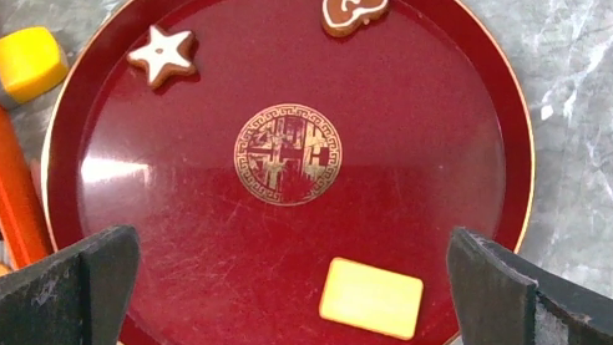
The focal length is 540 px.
Prompt: If one person said the yellow rectangle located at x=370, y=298 is left of the star and another said the star is left of the yellow rectangle, which claim would be right, the first claim or the second claim?
A. the second claim B. the first claim
Response: A

Prompt: If a cursor that belongs on the star sat on the yellow rectangle instead, which way would it be off, right or left?
A. left B. right
Response: B

Prompt: Should a rope on the red plate located at x=403, y=112 be pulled leftwards to centre it in the frame?
A. no B. yes
Response: B

